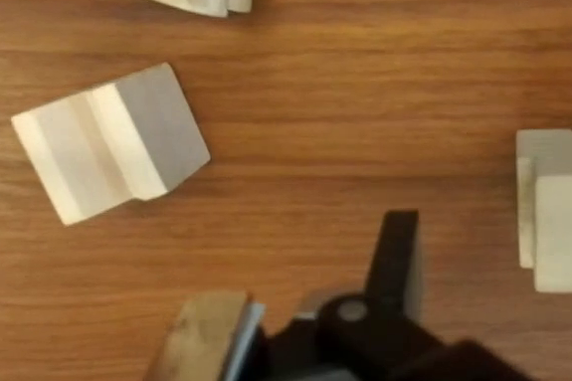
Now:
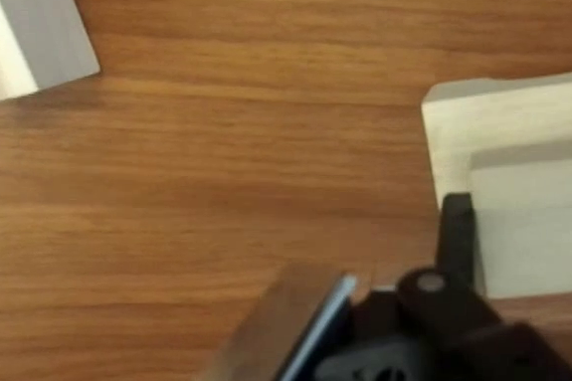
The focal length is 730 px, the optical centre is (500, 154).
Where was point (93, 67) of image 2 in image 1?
[205, 157]
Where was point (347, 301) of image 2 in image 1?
on the gripper
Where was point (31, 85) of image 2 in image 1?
[160, 189]
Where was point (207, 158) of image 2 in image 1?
[318, 236]
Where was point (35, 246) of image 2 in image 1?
[152, 329]
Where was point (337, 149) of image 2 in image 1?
[446, 220]
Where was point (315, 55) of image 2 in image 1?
[422, 131]
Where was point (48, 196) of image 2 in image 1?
[163, 281]
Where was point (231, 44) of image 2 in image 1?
[338, 125]
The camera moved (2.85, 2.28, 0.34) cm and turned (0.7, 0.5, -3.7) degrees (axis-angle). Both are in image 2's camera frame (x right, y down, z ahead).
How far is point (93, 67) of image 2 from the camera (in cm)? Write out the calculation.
In image 1: (205, 157)
Lens distortion: small
Without the rotation = (205, 157) rotated by (-0.7, -0.5, 3.7) degrees = (198, 147)
Parallax in x = 198 − 93 = 105 px
Pixels from centre = 198 − 500 = -302 px
Depth = (focal length × move right − pixels from centre × move ahead) ÷ parallax = (730 × 2.85 − (-302) × 0.34) ÷ 105 = (2080.5 − (-102.68)) ÷ 105 = 2183.18 ÷ 105 = 20.8 cm
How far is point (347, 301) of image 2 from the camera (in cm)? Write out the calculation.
In image 1: it moves with the camera, so can't triangulate
Estimated depth ≈ 11.6 cm
